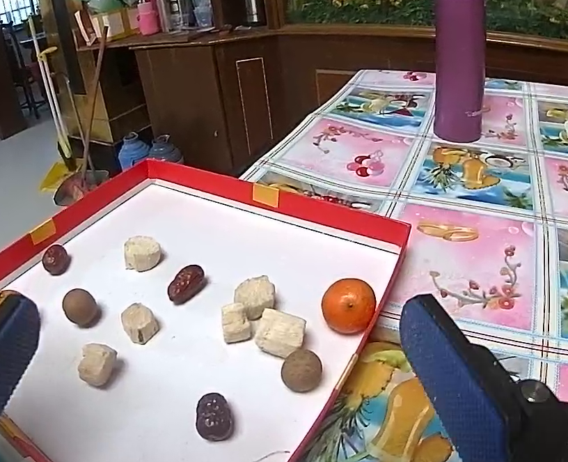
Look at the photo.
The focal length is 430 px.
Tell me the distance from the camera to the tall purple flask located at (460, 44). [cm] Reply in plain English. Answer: In this image, the depth of the tall purple flask located at (460, 44) is roughly 40.2 centimeters.
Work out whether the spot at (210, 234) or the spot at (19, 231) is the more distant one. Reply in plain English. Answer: Measured from the camera, the farther of the spot at (210, 234) and the spot at (19, 231) is the spot at (19, 231).
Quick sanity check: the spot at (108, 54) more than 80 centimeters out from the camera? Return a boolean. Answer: True
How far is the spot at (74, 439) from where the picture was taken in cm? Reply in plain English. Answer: In camera coordinates, the spot at (74, 439) has a depth of 18.6 centimeters.
